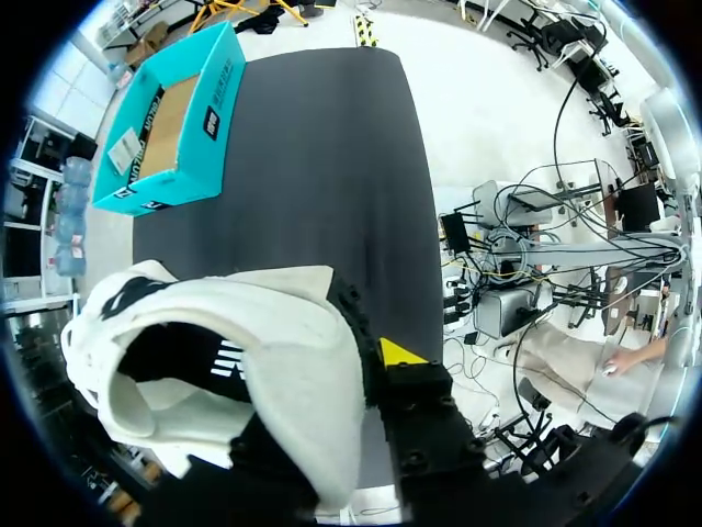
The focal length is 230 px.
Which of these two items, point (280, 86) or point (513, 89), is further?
point (513, 89)

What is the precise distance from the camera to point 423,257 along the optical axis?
42.1 centimetres

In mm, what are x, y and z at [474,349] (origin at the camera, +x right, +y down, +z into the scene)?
(720, 586, 1231)

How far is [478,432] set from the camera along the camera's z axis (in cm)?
121.5

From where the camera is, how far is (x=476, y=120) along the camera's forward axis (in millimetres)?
1259

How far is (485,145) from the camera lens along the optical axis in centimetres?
125.5

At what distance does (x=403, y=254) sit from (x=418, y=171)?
0.545 ft

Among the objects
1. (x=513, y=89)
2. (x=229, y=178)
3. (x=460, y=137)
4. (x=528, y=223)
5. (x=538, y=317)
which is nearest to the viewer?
(x=229, y=178)

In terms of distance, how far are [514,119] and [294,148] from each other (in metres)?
1.88

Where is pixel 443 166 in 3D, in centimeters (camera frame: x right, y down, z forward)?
(49.2, -52.1, 121.0)

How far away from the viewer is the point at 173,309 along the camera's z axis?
0.07 metres

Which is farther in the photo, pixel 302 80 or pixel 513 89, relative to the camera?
pixel 513 89

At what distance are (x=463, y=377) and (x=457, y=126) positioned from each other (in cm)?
161.9

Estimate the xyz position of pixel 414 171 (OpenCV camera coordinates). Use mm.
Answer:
(107, -164, 422)

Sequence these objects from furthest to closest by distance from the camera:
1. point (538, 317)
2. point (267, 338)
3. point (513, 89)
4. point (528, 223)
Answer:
point (513, 89), point (528, 223), point (538, 317), point (267, 338)

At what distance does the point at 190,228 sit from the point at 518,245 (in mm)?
1252

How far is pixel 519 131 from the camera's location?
1303mm

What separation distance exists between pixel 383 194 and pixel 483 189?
83.7cm

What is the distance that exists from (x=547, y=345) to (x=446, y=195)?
3.185ft

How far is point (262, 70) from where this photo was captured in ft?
1.30

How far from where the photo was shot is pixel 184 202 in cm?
36.9

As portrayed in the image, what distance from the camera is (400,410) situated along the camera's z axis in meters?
0.07

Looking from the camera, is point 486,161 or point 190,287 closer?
point 190,287
